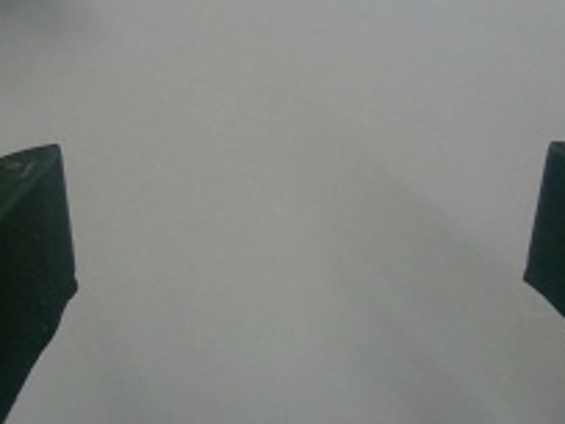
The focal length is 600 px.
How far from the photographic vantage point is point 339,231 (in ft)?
0.650

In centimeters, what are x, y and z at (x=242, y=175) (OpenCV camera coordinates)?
(-1.5, -1.3, 22.0)

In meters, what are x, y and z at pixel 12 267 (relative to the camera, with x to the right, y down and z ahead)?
(-0.036, 0.007, 0.079)

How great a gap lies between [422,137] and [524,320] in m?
0.069

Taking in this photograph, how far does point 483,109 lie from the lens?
0.205 m

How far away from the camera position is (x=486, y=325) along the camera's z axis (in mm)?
171

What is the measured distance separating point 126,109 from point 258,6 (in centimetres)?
7.4

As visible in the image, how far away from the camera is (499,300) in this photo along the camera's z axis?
0.173m

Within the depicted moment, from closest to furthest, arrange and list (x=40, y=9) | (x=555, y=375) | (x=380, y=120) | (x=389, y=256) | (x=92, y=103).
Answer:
(x=555, y=375), (x=389, y=256), (x=380, y=120), (x=92, y=103), (x=40, y=9)

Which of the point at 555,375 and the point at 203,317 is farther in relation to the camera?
the point at 203,317

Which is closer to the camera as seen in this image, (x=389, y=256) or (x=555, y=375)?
(x=555, y=375)

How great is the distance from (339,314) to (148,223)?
0.081m

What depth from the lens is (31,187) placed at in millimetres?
85

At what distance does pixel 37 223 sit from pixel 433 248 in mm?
129

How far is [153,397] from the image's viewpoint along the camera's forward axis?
188 mm

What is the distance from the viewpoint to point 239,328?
7.54 inches

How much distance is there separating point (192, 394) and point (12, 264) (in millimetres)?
117

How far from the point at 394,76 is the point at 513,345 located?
4.13 inches

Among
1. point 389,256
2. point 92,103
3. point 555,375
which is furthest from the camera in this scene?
point 92,103

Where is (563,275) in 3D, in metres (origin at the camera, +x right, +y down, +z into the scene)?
(0.045, 0.010, 0.098)

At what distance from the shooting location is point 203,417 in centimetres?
18.1

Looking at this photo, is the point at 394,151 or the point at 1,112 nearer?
the point at 394,151

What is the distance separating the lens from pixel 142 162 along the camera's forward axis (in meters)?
0.237
